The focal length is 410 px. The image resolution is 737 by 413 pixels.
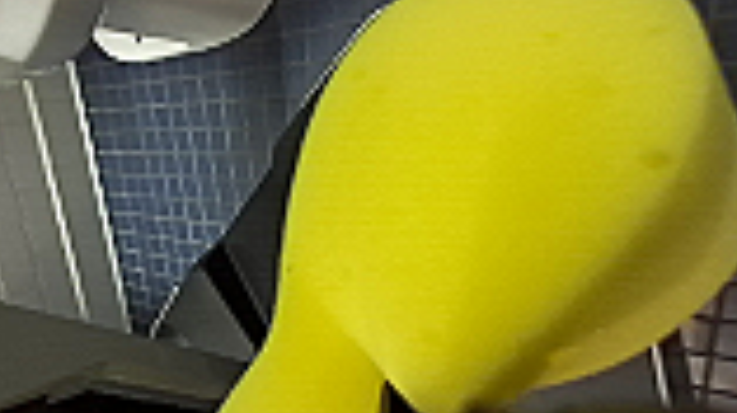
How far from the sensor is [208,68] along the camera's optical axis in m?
0.81

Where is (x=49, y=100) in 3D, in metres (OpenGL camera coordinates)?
(-0.782, 0.259, -0.963)

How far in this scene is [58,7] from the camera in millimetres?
394

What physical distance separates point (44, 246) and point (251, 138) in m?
0.64

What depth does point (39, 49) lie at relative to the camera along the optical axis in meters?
0.43

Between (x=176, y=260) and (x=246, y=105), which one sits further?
(x=176, y=260)

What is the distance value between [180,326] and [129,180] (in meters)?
0.60

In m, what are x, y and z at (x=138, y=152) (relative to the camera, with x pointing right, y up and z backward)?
(-0.563, 0.132, -0.975)

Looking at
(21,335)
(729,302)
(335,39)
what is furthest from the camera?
(335,39)

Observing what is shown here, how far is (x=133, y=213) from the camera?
1.05 meters

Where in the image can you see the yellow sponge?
(495, 180)

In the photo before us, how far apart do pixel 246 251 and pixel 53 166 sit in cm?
77.4

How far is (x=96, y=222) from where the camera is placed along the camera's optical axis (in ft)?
3.56

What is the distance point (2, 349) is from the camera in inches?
9.13

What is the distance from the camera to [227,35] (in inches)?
28.55

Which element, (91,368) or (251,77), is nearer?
(91,368)

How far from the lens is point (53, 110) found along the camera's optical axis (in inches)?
38.29

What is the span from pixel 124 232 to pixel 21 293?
0.26 m
